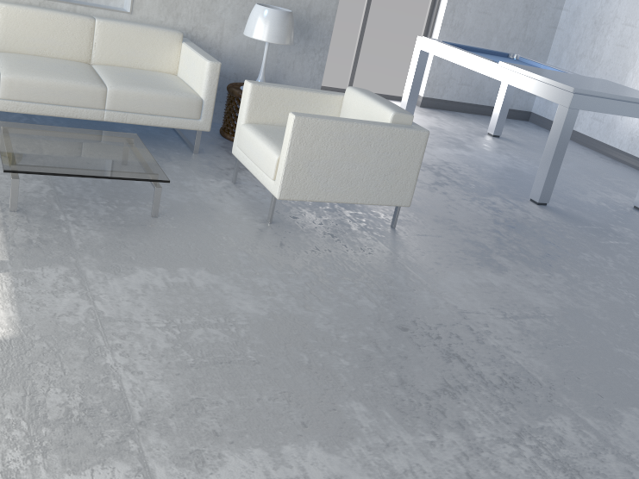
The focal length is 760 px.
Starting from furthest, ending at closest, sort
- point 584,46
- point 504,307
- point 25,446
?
point 584,46 > point 504,307 > point 25,446

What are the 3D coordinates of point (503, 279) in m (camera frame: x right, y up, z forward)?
(0.94, -0.21, 3.90)

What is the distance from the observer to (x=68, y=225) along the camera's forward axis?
341cm

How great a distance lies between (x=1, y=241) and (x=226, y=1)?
2.87 meters

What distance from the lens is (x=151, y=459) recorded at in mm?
2077

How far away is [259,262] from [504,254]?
154 cm

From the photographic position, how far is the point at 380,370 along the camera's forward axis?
9.12 feet

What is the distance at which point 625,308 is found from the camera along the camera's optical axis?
3.88 metres

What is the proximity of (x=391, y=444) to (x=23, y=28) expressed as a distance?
363 centimetres

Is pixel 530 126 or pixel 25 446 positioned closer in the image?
pixel 25 446

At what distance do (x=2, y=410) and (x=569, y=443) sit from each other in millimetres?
1792

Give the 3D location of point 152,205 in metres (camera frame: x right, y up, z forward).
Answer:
(-0.84, 0.17, 3.85)

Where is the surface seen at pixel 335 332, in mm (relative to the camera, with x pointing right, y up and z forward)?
(61, -361, 2982)

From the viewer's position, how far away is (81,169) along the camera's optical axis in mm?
3552

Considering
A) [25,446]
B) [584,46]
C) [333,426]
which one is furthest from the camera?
[584,46]

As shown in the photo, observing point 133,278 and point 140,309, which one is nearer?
point 140,309

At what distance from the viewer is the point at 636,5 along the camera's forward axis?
7630 mm

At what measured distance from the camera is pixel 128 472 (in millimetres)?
2012

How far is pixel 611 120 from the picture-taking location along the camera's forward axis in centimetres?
788

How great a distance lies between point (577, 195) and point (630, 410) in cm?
338

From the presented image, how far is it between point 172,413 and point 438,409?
2.96 feet

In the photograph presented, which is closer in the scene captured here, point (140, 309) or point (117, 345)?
point (117, 345)

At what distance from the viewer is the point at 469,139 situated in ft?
23.6
